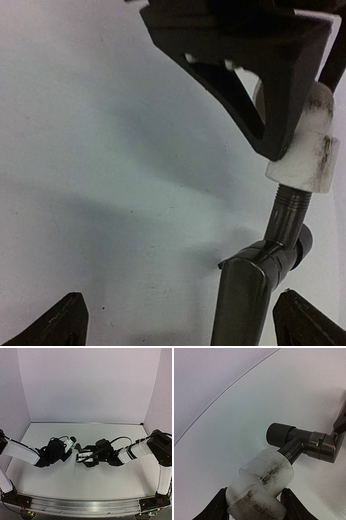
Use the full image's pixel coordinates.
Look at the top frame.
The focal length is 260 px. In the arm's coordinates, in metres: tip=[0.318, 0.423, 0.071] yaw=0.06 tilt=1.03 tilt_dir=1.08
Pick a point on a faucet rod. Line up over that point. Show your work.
Faucet rod: pixel (244, 306)
Spot straight below the gripper: (110, 294)
Gap right in the image ≈ 0.032 m
Gap up in the image ≈ -0.003 m
Image right, in the arm's axes = (cos(yaw), sin(yaw)) = (cos(0.06), sin(0.06)) = (0.998, 0.060)
Image up, in the arm's axes = (-sin(yaw), cos(yaw)) = (-0.060, 0.998)
Move = gap right * image right + gap up * image up = 0.032 * (0.998, 0.060) + (-0.003) * (-0.060, 0.998) = (0.032, -0.001) m
Target = tip + move = (0.318, 0.423) + (0.032, -0.001) = (0.350, 0.422) m
Distance to move = sqrt(0.032^2 + (-0.001)^2) = 0.032 m
Lined up already (within 0.02 m)? 0.032 >= 0.02, so no
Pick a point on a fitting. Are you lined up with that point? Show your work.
Fitting: pixel (306, 158)
Spot straight below the gripper: (110, 294)
Gap right in the image ≈ 0.039 m
Gap up in the image ≈ 0.062 m
Image right, in the arm's axes = (cos(yaw), sin(yaw)) = (cos(0.06), sin(0.06)) = (0.998, 0.060)
Image up, in the arm's axes = (-sin(yaw), cos(yaw)) = (-0.060, 0.998)
Move = gap right * image right + gap up * image up = 0.039 * (0.998, 0.060) + 0.062 * (-0.060, 0.998) = (0.035, 0.064) m
Target = tip + move = (0.318, 0.423) + (0.035, 0.064) = (0.353, 0.487) m
Distance to move = sqrt(0.035^2 + 0.064^2) = 0.073 m
Lined up (within 0.02 m)? 0.073 >= 0.02, so no
